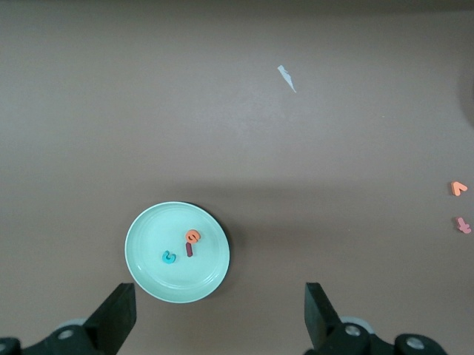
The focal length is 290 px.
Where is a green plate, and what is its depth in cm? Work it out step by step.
Position in the image: (187, 280)
Endpoints: (125, 252), (229, 252)
Size in the image = 229 − 125 = 104 px
Physical size ≈ 19.5 cm
Depth = focal length × physical size / size in the image = 290 × 19.5 / 104 = 54.4 cm
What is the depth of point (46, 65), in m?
0.523
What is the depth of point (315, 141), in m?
0.513
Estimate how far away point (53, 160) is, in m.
0.546
